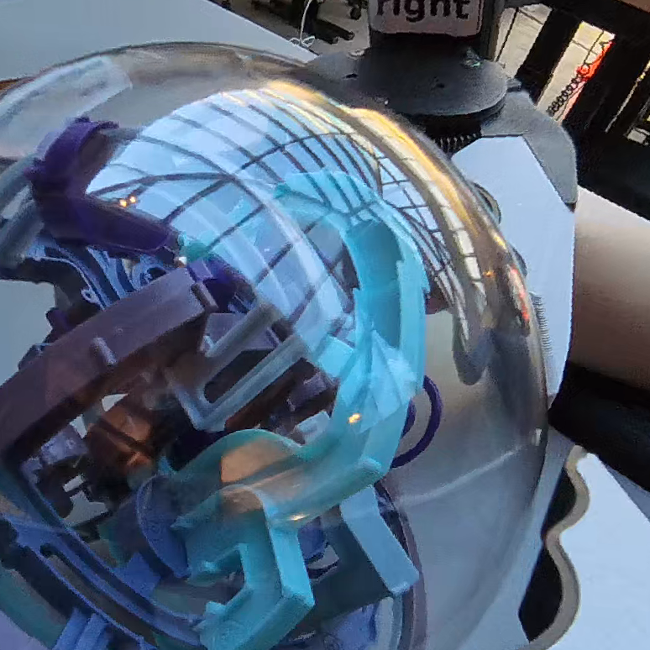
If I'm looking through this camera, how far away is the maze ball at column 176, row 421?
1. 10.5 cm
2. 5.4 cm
1
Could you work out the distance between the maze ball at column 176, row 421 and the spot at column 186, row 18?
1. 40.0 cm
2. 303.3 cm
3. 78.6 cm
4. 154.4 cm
3
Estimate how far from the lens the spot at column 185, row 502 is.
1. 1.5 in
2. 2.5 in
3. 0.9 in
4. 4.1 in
4
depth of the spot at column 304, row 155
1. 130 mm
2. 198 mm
1
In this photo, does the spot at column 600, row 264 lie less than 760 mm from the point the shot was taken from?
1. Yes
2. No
1
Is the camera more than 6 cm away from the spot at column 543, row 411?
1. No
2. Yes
2
